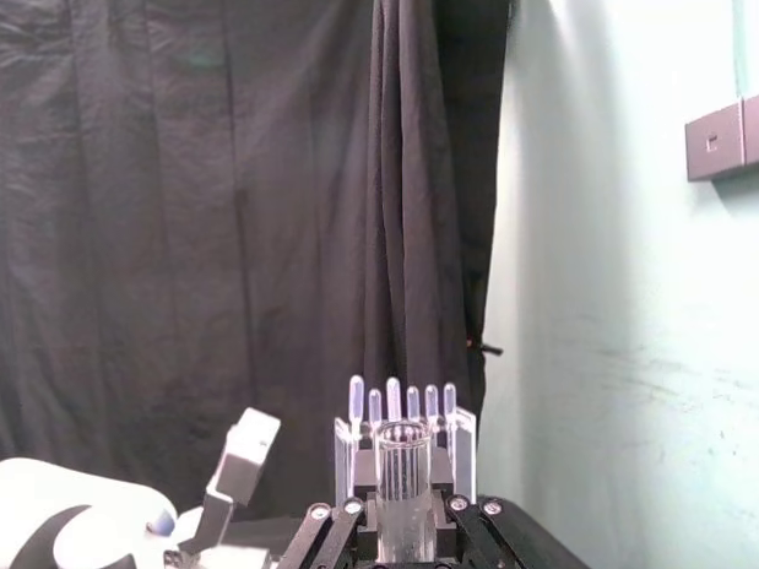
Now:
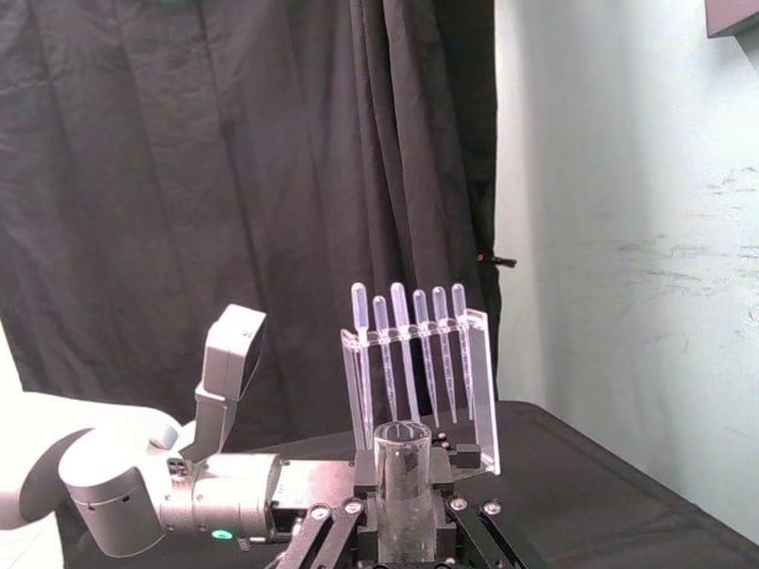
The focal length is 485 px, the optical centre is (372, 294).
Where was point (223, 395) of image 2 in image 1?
[232, 497]
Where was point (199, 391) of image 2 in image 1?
[209, 491]
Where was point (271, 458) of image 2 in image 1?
[262, 554]
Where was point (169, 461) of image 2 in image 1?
[166, 552]
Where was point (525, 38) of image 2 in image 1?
[526, 146]
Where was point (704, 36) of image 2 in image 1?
[685, 177]
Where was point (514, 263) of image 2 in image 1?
[500, 351]
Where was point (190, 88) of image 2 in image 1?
[211, 156]
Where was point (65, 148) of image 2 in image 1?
[82, 197]
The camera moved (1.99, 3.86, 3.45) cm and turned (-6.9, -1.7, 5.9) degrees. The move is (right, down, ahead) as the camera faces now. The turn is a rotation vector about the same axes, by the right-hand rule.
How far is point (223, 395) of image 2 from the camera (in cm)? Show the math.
Same point in image 1: (232, 497)
Lens distortion: small
With the camera's turn undone = (232, 497) rotated by (6.9, 1.7, -5.9) degrees = (271, 442)
Parallax in x = 271 - 223 = 48 px
Pixels from centre = 271 - 372 = -101 px
Depth = (focal length * move right - pixels from centre * move ahead) / parallax = (485 * 1.99 - (-101) * 3.45) / 48 = (965.15 - (-348.45)) / 48 = 1313.6 / 48 = 27.4 cm
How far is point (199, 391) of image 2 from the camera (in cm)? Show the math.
Same point in image 1: (209, 491)
Lens distortion: small
With the camera's turn undone = (209, 491) rotated by (6.9, 1.7, -5.9) degrees = (248, 438)
Parallax in x = 248 - 199 = 49 px
Pixels from centre = 248 - 372 = -124 px
Depth = (focal length * move right - pixels from centre * move ahead) / parallax = (485 * 1.99 - (-124) * 3.45) / 49 = (965.15 - (-427.8)) / 49 = 1392.95 / 49 = 28.4 cm
